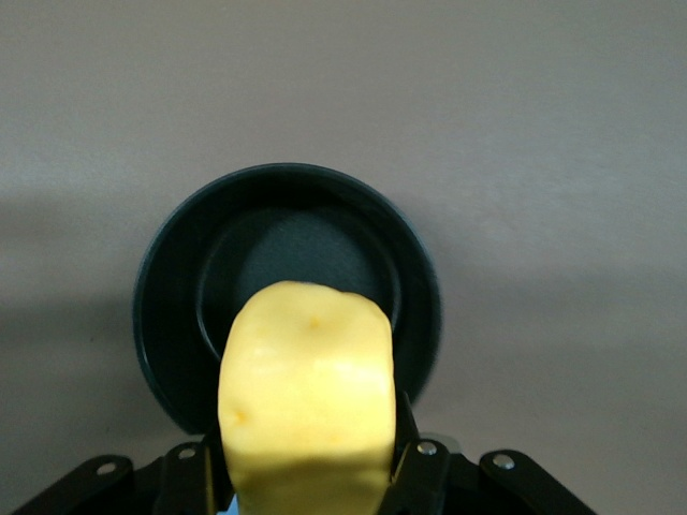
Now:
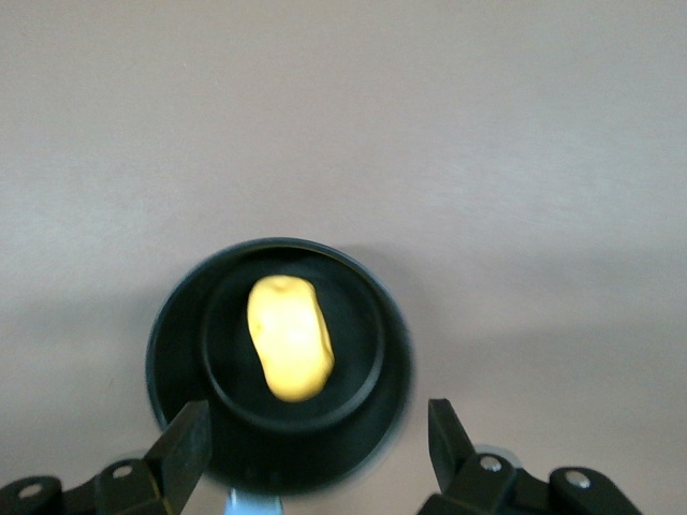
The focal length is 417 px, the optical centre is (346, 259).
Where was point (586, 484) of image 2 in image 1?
on the gripper
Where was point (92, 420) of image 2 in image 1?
[68, 380]
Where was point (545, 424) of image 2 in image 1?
[575, 403]
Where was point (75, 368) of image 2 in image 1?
[51, 321]
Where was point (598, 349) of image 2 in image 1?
[635, 322]
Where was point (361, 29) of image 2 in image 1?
out of view
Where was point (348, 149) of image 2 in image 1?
[370, 88]
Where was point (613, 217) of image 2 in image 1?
[657, 177]
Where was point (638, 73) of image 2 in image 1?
out of view
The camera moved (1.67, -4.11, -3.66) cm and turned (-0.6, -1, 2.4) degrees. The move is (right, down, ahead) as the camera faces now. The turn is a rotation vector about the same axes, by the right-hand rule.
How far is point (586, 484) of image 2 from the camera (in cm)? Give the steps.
Match in image 1: it moves with the camera, so can't triangulate
Depth: about 9.4 cm
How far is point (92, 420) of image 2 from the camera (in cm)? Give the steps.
Match in image 1: (68, 380)
Lens distortion: small
Without the rotation = (68, 380) rotated by (0.6, 1, -2.4) degrees = (84, 385)
Parallax in y = 385 - 420 = -35 px
Pixels from centre = 385 - 259 = 126 px
Depth = (focal length * move down - pixels from centre * move ahead) / parallax = (417 * (-4.11) - 126 * (-3.66)) / (-35) = (-1713.87 - (-461.16)) / (-35) = -1252.71 / (-35) = 35.8 cm
